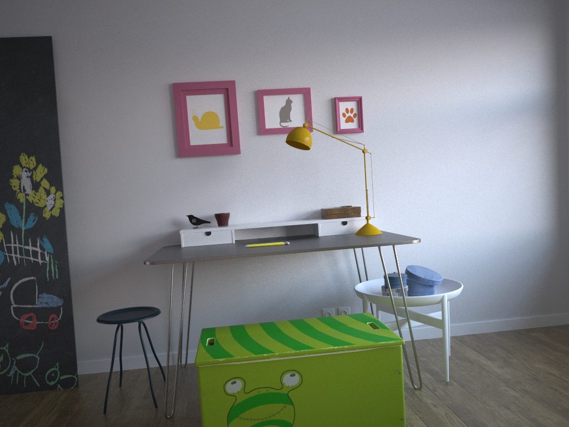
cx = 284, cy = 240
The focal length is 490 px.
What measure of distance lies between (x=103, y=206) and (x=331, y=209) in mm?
1373

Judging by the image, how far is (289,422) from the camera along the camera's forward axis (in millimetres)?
1903

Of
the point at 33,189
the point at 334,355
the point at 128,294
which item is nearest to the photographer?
the point at 334,355

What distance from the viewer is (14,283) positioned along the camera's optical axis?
2787 mm

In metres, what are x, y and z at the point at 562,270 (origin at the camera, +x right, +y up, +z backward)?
(1.89, -0.20, -3.34)

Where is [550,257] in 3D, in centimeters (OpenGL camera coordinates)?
(180, -12, -332)

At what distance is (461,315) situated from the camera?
3.29 meters

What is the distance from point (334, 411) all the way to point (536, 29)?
2782mm

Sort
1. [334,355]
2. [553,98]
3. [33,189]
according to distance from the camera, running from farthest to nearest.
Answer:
[553,98]
[33,189]
[334,355]

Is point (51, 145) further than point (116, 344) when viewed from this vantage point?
No

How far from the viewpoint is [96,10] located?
2873mm

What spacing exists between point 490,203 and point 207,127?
189cm

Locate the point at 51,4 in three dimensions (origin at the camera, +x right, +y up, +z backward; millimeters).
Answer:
(-1347, 1366, -2843)

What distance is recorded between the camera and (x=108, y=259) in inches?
118

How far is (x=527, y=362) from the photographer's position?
2717 millimetres

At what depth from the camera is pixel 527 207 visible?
327 cm

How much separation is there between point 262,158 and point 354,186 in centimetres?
61

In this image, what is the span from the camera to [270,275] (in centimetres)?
312

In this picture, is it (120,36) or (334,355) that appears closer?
(334,355)

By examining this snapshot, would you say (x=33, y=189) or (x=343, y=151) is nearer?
(x=33, y=189)

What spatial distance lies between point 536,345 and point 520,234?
2.43 feet

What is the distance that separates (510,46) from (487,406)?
2.28m

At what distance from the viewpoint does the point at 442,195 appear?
320 cm
